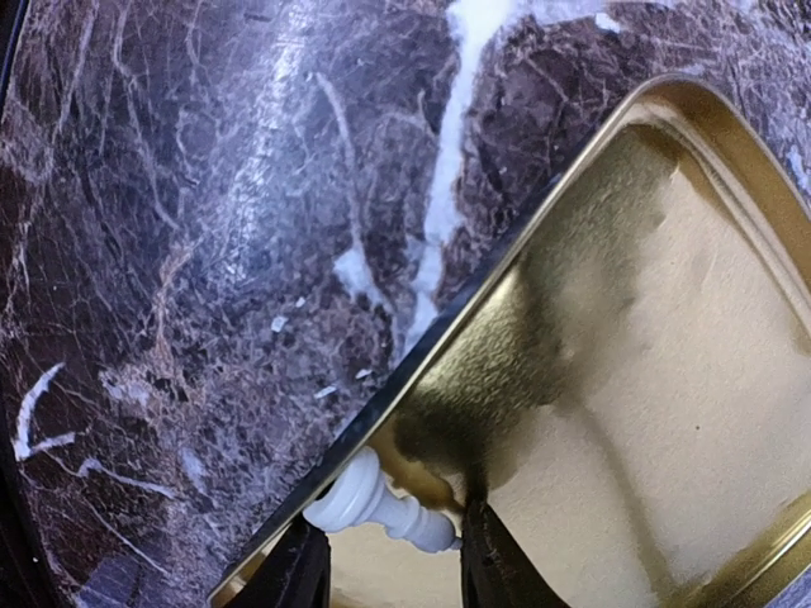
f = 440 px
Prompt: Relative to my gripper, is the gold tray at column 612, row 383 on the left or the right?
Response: right

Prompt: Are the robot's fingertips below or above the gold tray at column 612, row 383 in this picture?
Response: below

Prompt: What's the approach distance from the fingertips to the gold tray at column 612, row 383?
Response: 0.6 cm

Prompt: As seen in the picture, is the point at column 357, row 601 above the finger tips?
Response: no

